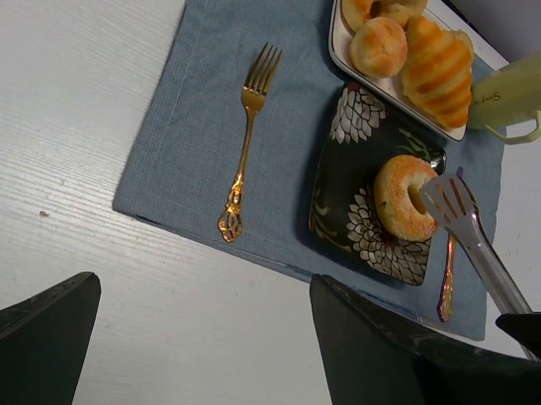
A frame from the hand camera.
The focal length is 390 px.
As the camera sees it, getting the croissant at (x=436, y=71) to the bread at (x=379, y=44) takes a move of 7.6 centimetres left, 1.9 centimetres up and 2.3 centimetres back.
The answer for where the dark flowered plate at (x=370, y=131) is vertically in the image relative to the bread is down.
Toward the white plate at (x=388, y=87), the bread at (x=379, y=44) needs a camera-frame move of 3.5 centimetres right, 2.4 centimetres down and 5.8 centimetres forward.
